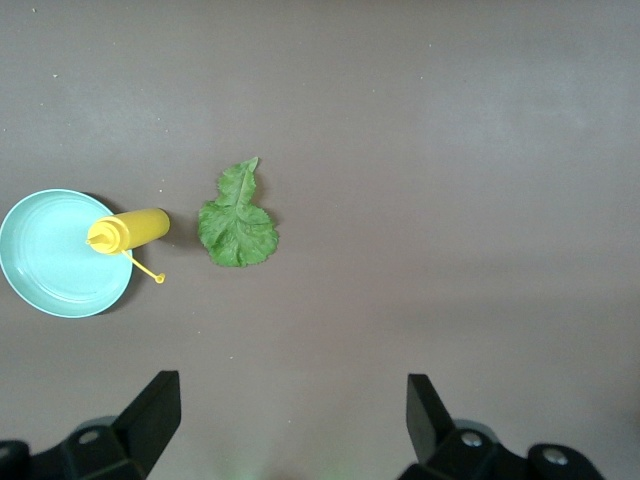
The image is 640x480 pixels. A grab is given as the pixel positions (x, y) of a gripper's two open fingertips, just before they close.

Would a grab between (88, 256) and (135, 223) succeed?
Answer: Yes

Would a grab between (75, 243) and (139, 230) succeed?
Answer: Yes

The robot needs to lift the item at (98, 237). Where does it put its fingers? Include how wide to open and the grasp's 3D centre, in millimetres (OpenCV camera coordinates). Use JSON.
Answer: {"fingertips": [[105, 265], [112, 206]], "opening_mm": 73, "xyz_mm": [-254, -6, 457]}

